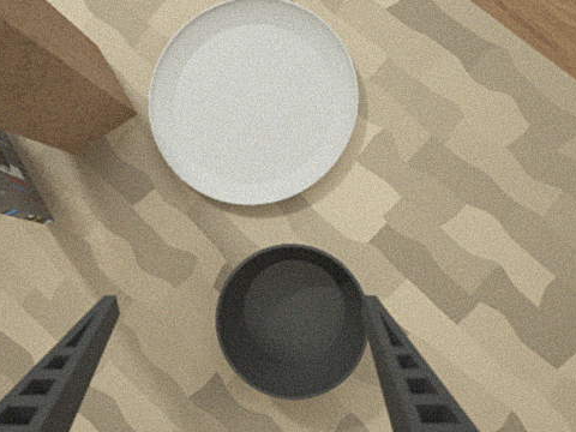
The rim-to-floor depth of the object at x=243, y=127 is 0.9 cm.
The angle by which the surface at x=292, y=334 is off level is 0 degrees.
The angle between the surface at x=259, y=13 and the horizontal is 27 degrees.
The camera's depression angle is 85 degrees.
